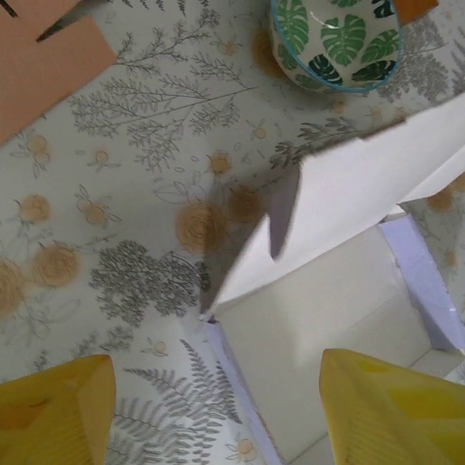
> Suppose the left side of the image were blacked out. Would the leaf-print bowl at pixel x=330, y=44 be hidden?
no
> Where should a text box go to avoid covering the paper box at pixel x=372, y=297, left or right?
left
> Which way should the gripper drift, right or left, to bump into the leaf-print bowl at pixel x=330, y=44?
right
